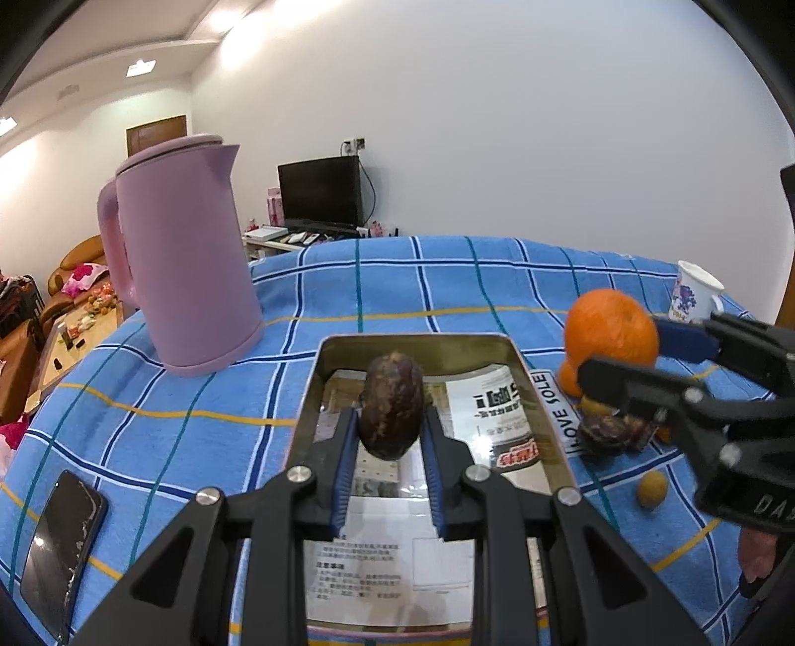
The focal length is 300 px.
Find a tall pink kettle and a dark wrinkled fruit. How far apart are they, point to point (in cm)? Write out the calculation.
Tall pink kettle: at (169, 229), depth ≈ 19.9 cm
Dark wrinkled fruit: at (393, 398), depth ≈ 9.9 cm
Gap in the image plane ≈ 22.3 cm
Depth gap = 19.9 − 9.9 = 10.0 cm
Straight-line distance = √(gap in the image plane² + depth gap²) = √(22.3² + 10.0²) = 24.4 cm
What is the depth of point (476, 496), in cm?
7.1
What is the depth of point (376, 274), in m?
0.371
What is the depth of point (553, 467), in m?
0.149
